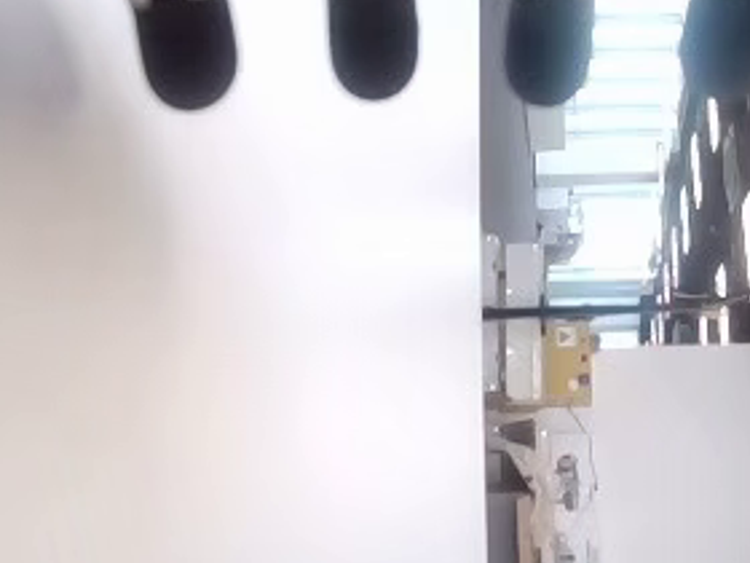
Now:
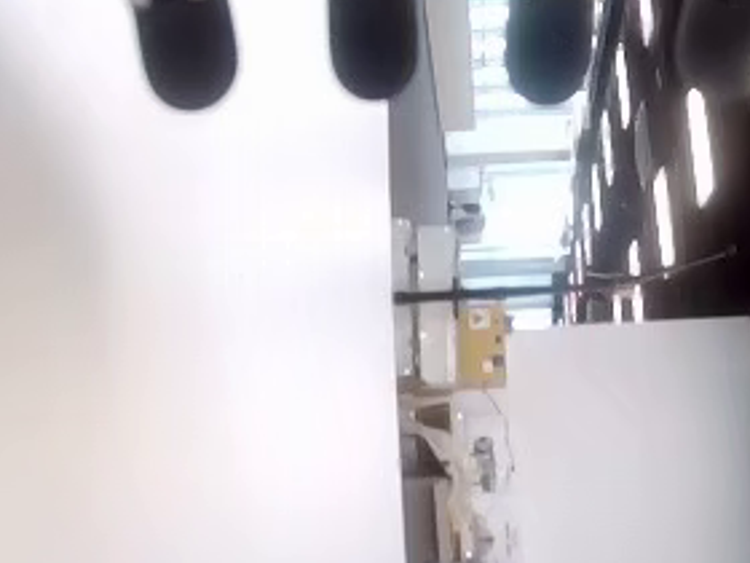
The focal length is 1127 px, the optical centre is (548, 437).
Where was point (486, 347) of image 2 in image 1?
[572, 365]
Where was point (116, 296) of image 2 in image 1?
[255, 162]
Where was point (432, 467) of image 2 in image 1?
[516, 483]
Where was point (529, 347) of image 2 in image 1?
[615, 366]
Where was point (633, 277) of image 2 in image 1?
[720, 298]
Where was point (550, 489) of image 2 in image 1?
[632, 509]
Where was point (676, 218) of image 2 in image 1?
out of view
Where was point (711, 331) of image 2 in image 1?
out of view
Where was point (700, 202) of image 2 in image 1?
out of view
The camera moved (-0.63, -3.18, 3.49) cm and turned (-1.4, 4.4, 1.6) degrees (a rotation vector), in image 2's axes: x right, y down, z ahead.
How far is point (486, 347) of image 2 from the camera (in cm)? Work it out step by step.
Same point in image 1: (572, 365)
Lens distortion: small
Corrected for the turn = (572, 365) rotated by (1.4, -4.4, -1.6) degrees = (483, 338)
Disparity in y = 338 - 347 = -9 px, too small to triangulate
Depth by eye: about 434.7 cm
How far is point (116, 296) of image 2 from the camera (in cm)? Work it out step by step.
Same point in image 1: (255, 162)
Lens distortion: too large to triangulate
Depth by eye: about 15.0 cm
